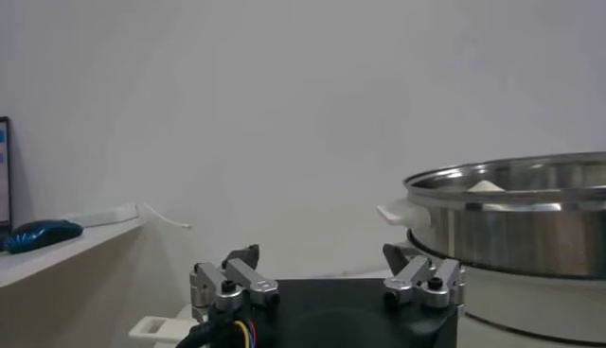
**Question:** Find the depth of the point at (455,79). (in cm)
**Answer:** It's 68.3 centimeters away.

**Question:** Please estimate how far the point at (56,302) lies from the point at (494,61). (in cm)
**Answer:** Roughly 110.4 centimeters.

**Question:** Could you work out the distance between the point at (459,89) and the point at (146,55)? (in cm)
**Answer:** Somewhere around 68.0 centimeters.

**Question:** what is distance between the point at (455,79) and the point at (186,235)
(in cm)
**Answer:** roughly 68.7 centimeters

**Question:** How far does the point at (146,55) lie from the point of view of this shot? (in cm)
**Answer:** 65.5 centimeters.

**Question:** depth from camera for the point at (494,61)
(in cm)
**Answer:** Somewhere near 68.1 centimeters.

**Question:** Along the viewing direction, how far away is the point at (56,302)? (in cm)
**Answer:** It's 68.5 centimeters away.

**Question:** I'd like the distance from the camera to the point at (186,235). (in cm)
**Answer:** The camera is 68.9 centimeters from the point at (186,235).

